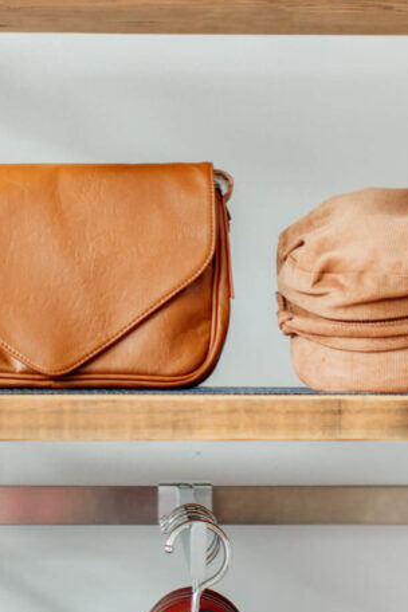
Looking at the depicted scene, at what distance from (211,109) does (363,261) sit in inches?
17.2

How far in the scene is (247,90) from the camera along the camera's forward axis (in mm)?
1324

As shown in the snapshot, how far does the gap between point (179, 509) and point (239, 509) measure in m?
0.18

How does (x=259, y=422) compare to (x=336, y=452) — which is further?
(x=336, y=452)

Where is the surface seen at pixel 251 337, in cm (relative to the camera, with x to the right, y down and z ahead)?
(6, 4, 131)

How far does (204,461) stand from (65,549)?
7.8 inches

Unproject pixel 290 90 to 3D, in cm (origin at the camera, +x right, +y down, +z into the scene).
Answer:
(11, -26, 133)

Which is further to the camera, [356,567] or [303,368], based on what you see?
[356,567]

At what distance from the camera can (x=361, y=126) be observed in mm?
1328

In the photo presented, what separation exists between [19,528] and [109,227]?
0.46 meters

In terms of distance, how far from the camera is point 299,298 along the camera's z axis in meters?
1.01

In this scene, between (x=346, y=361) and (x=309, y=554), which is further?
(x=309, y=554)

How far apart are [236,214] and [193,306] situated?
1.07ft

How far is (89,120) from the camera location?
1.31 metres

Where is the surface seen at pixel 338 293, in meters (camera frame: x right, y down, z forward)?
(0.12, -0.01, 0.97)

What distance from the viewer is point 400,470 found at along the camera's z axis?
1314 millimetres

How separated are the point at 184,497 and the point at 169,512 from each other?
22 millimetres

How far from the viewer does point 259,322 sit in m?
1.31

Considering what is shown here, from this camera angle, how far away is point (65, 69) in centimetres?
131

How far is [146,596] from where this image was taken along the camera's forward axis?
130 centimetres

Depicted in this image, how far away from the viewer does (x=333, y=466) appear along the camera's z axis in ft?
4.31
